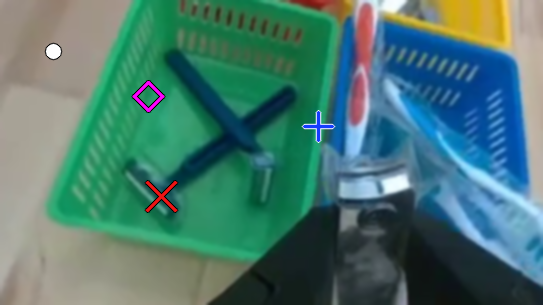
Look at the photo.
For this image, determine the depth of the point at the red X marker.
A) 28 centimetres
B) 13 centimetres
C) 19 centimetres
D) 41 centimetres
A) 28 centimetres
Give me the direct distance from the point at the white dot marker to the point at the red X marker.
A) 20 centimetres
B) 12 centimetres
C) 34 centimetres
B) 12 centimetres
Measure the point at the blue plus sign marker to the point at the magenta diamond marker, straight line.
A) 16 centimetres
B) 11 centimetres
B) 11 centimetres
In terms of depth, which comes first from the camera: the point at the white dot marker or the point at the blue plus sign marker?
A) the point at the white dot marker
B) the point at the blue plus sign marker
B) the point at the blue plus sign marker
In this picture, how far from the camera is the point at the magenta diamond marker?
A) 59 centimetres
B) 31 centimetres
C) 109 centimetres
B) 31 centimetres
